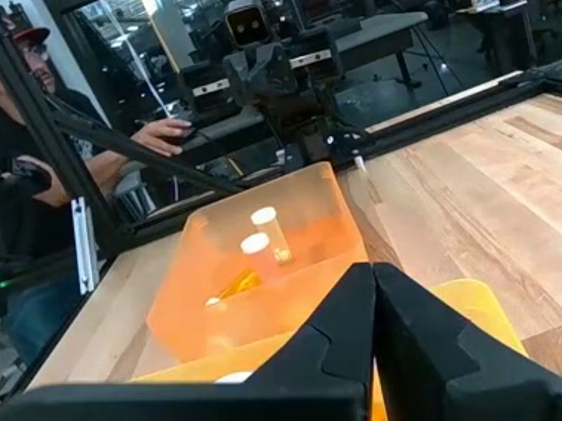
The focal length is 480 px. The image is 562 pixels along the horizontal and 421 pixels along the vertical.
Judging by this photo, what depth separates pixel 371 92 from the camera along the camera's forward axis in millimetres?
3664

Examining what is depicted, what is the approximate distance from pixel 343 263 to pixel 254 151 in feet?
2.56

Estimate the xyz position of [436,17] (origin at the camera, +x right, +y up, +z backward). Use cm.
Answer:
(108.1, 134.2, -318.1)

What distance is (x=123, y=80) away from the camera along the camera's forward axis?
3623mm

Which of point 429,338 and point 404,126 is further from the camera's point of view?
point 404,126

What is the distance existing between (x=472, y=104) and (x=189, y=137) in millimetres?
645

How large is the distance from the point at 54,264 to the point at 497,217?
69.8 cm

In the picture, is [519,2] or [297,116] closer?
[297,116]

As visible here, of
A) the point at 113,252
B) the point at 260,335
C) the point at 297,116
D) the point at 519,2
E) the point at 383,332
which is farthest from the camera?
the point at 519,2

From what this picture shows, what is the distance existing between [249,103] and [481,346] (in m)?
0.54

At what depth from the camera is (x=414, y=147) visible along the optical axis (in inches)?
28.11

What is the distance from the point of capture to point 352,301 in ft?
0.27

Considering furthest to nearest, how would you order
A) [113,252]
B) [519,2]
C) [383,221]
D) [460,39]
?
[460,39], [519,2], [113,252], [383,221]

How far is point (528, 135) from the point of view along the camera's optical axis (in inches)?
23.14

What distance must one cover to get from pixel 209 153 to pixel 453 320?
3.478ft

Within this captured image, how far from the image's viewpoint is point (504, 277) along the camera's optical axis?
0.36m

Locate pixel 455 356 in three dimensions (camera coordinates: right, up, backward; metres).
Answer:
(0.023, -0.019, -0.062)

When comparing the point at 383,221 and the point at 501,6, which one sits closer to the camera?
the point at 383,221

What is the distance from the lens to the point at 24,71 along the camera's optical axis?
70.4cm

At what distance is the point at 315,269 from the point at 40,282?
24.59 inches

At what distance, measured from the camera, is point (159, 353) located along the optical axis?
0.47 meters

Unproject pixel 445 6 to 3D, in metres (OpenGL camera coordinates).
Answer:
(1.129, 1.397, -3.133)

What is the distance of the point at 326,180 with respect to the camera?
582 mm
